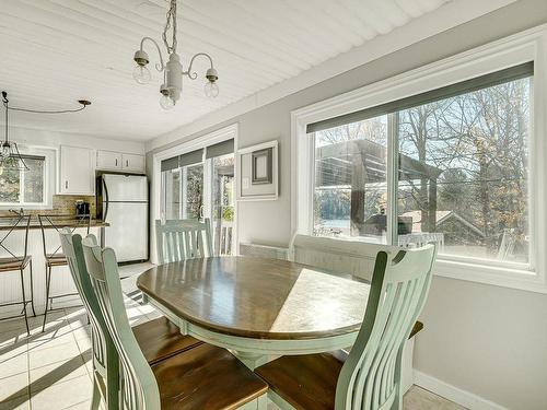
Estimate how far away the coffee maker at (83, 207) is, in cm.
511.3
